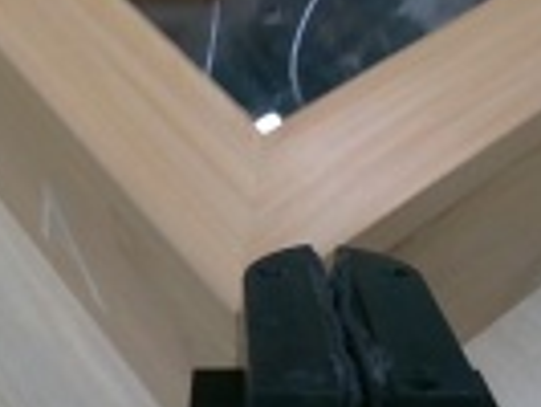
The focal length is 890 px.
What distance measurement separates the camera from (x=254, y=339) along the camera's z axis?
0.274ft

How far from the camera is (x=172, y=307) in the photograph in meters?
0.14

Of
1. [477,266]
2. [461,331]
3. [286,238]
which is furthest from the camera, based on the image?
[461,331]

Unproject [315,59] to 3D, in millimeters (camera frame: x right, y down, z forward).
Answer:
(9, -29, 182)

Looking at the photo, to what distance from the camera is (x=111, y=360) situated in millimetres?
213

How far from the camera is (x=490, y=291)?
0.654 ft

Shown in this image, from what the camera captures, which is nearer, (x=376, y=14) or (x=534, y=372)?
(x=376, y=14)

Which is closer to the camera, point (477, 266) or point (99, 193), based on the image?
point (99, 193)

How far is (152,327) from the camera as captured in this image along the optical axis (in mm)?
173

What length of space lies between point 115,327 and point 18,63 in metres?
0.08

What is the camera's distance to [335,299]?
0.310 feet

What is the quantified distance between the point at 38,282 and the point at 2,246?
0.02 metres

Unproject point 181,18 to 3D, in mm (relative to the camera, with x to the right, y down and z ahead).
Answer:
(-19, -38, 186)

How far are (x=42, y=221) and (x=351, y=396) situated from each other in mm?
144

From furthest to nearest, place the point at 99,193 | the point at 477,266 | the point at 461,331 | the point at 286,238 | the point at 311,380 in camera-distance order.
1. the point at 461,331
2. the point at 477,266
3. the point at 99,193
4. the point at 286,238
5. the point at 311,380

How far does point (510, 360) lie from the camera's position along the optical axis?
21.5cm

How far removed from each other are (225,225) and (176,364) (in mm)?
51

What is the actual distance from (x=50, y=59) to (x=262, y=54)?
0.05 metres

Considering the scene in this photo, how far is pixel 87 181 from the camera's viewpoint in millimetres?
152

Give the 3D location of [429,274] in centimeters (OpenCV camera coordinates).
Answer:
(2.9, 1.3, 16.4)

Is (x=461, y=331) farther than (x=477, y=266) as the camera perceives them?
Yes

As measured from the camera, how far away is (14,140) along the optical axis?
187 millimetres

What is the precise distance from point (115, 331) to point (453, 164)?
100 mm
